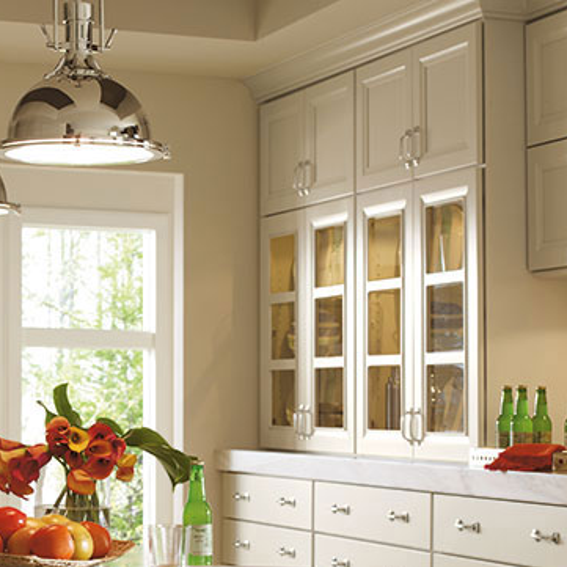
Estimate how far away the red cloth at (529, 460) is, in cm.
392.2
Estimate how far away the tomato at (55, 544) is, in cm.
289.8
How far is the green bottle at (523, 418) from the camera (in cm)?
437.9
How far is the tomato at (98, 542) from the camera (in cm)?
309.0
